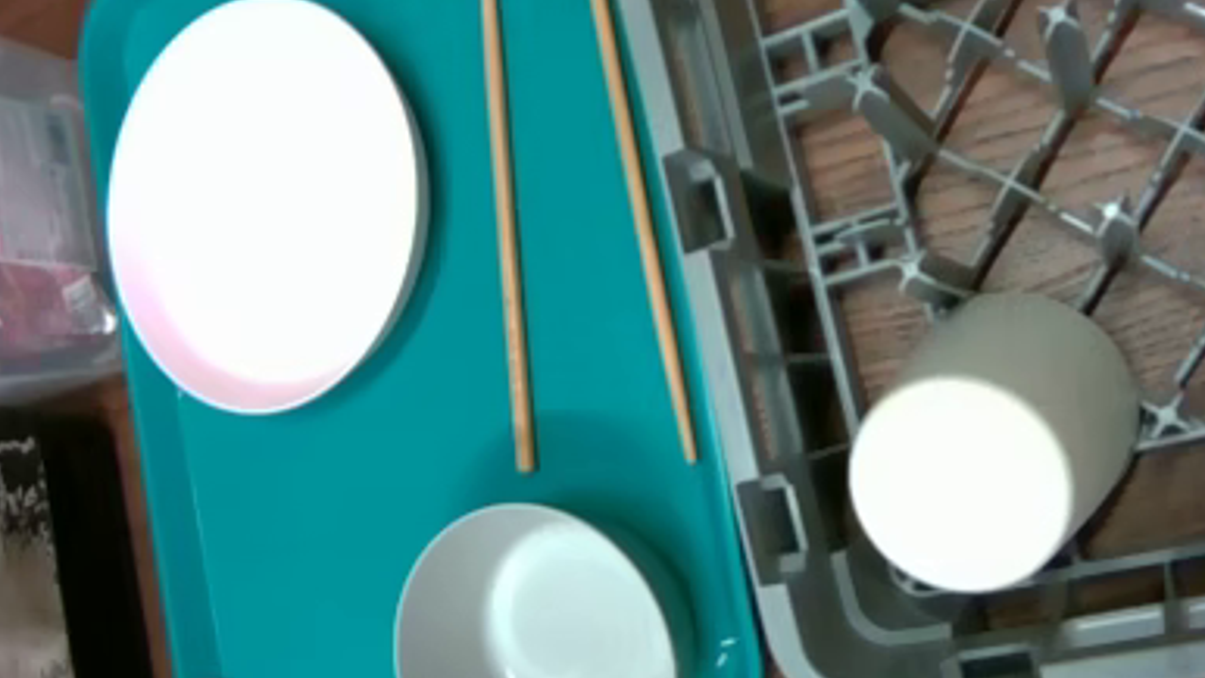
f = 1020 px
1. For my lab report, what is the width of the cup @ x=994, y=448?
6 cm
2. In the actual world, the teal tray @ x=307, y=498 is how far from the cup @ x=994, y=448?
35 cm
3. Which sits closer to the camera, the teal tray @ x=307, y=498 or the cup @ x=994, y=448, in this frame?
The cup
